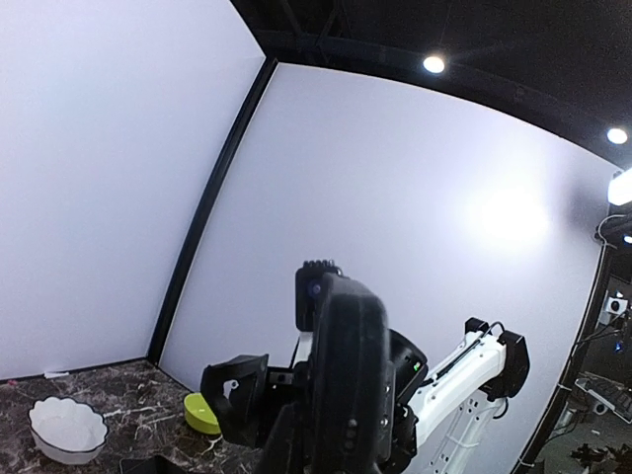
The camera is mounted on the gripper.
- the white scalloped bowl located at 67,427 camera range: 16.1 in
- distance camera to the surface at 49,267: 20.2 in
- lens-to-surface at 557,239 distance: 25.2 in
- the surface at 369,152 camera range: 32.0 in
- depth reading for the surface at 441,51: 90.8 in
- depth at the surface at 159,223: 30.8 in
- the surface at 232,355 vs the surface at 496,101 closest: The surface at 232,355
